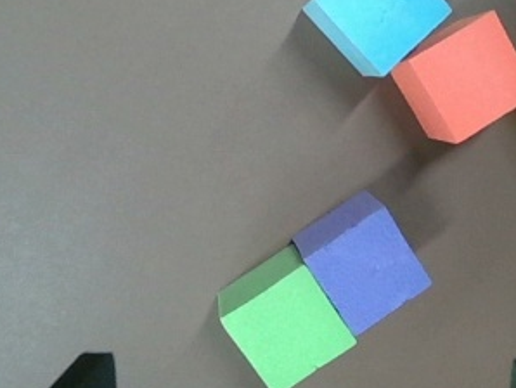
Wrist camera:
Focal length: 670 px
Prompt: If a robot misplaced the orange cube located at (464, 75) onto the green cube located at (286, 321)'s location, which direction in the image fixes it, right or left?
Response: right

Prompt: Turning the picture 90 degrees clockwise into portrait, which half would hold the orange cube located at (464, 75), the top or bottom?
Response: bottom

Prompt: Suppose the image is cut in two down the middle and only the left piece is saved. Is the purple block located at (364, 262) in the saved piece?
Response: no

Prompt: Sweeping your eyes across from the left edge, would the purple block located at (364, 262) be seen after or before the midpoint?
Response: after

